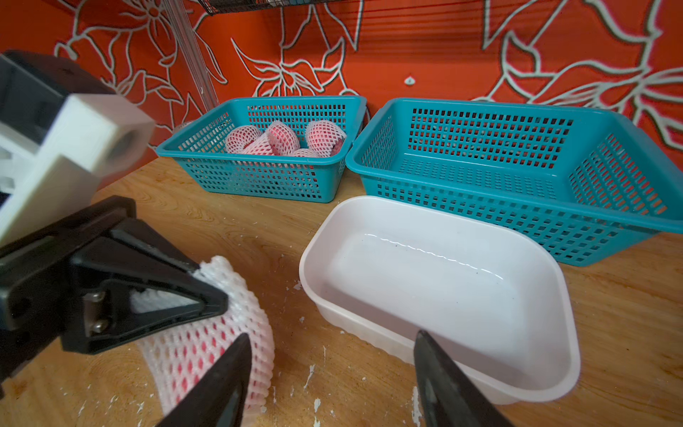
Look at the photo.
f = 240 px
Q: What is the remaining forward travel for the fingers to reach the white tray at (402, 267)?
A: 19.3cm
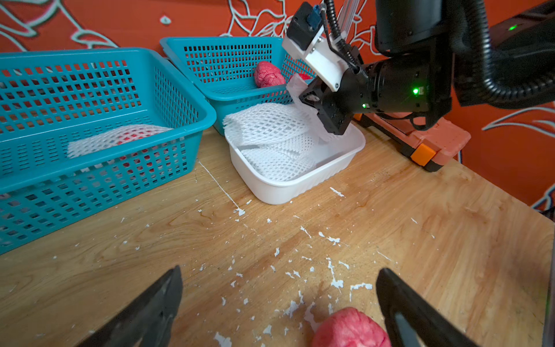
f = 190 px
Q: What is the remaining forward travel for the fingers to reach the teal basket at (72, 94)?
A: 27.9cm
